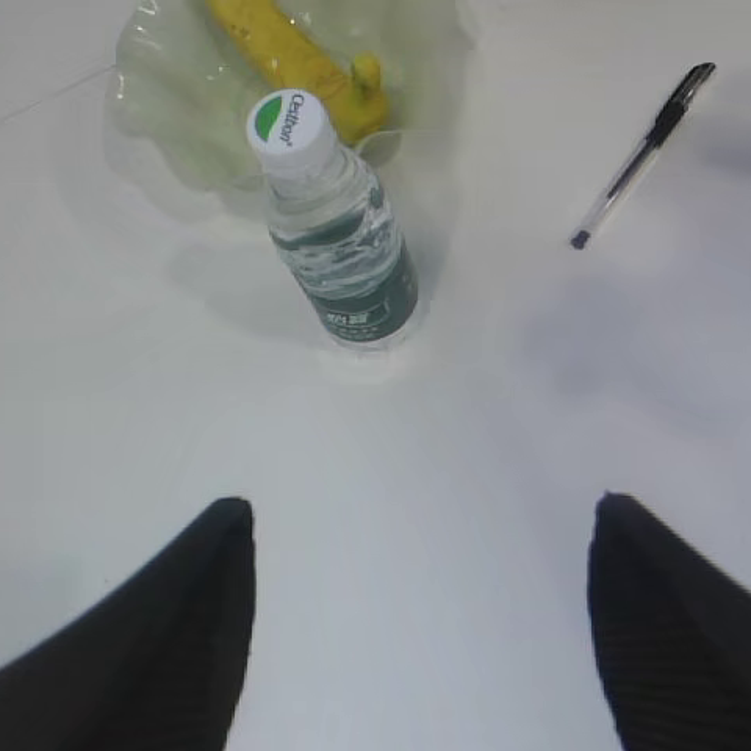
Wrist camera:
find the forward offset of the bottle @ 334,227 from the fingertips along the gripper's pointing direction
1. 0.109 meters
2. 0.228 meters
2

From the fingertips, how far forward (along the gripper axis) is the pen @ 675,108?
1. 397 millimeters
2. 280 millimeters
1

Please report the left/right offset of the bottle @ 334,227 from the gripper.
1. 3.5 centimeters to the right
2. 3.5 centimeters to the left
2

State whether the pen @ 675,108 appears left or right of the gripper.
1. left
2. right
2

